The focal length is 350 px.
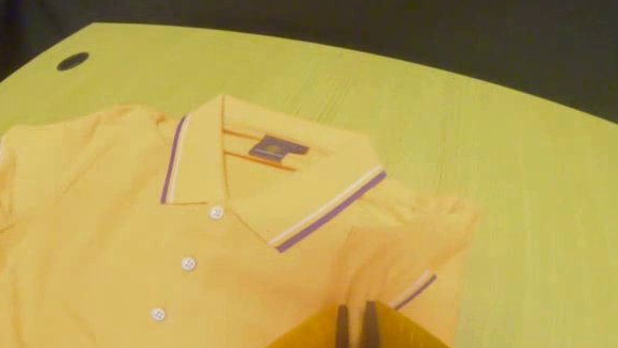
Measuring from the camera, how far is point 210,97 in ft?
1.041

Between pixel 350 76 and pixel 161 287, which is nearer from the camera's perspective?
pixel 161 287

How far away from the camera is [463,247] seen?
200 mm

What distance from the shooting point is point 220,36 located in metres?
0.414

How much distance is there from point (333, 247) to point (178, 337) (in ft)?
0.377

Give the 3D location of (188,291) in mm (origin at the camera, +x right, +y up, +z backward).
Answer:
(-73, -78, -181)

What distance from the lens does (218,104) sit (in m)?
0.286

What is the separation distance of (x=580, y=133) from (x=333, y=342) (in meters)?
0.347

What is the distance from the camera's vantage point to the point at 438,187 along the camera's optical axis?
23.8 centimetres

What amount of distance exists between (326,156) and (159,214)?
132 millimetres

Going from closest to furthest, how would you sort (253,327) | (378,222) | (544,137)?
(253,327)
(378,222)
(544,137)

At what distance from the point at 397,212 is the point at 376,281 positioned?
0.068 metres

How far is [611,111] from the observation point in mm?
315

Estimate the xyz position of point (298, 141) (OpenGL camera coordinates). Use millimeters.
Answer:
(-9, 29, -267)

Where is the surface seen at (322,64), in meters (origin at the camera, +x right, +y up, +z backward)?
(0.013, 0.136, -0.357)

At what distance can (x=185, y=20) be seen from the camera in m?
0.492

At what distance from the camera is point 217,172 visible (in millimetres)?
239

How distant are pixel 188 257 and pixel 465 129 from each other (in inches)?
10.01

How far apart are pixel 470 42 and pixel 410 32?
0.076 metres

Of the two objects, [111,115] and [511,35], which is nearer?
[111,115]

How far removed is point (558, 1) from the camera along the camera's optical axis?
262mm

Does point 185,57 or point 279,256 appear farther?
point 185,57

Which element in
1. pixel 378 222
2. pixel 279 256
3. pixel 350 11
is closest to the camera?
pixel 279 256
